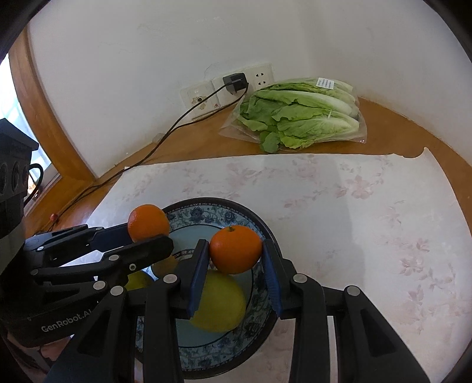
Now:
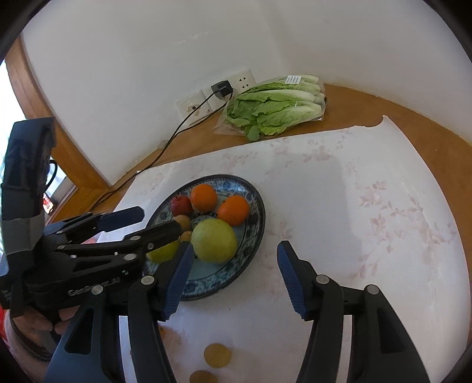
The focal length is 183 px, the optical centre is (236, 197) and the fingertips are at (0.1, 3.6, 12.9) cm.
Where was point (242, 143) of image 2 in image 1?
[253, 153]
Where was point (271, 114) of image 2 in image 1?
[297, 121]
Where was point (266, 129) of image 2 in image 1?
[287, 140]
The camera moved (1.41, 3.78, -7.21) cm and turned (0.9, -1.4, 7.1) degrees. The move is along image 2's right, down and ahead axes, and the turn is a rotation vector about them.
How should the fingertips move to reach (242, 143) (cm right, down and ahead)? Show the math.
Same point in image 1: (253, 153)
Lens distortion: small
Without the rotation = (253, 153) rotated by (-0.9, 1.4, -7.1) degrees = (252, 154)
Disparity in y = 154 - 143 = 11 px
Pixels from centre = 154 - 197 = -43 px
Depth = (focal length * move down - pixels from centre * move ahead) / disparity = (183 * 3.78 - (-43) * (-7.21)) / 11 = (691.74 - 310.03) / 11 = 381.71 / 11 = 34.7 cm
Right of the camera ~ 1.1 cm
Down from the camera ~ -10.4 cm
From the fingertips = (right, down, depth) - fingertips = (1.1, -10.4, 34.7) - (0.1, 3.6, 12.9) = (1.0, -14.0, 21.8) cm
Would closing now pinch that exact spot? no
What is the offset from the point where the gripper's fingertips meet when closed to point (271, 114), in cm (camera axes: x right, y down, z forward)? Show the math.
Same point in image 1: (297, 121)
Lens distortion: large, but it mostly cancels out here
Without the rotation = (297, 121) rotated by (-0.9, 1.4, -7.1) degrees = (292, 117)
Disparity in x = 292 - 271 = 21 px
Pixels from centre = 292 - 236 = 56 px
Depth = (focal length * move right - pixels from centre * move ahead) / disparity = (183 * 1.41 - 56 * (-7.21)) / 21 = (258.03 - (-403.76)) / 21 = 661.79 / 21 = 31.5 cm
Right of the camera ~ 6.6 cm
Down from the camera ~ -15.7 cm
From the fingertips = (right, down, depth) - fingertips = (6.6, -15.7, 31.5) - (0.1, 3.6, 12.9) = (6.5, -19.3, 18.6) cm
Would closing now pinch that exact spot? no
